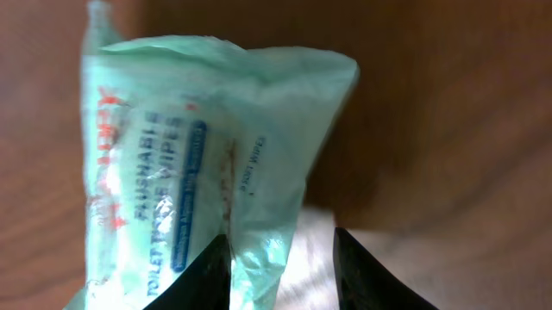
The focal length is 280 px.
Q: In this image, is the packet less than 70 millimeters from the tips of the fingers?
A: Yes.
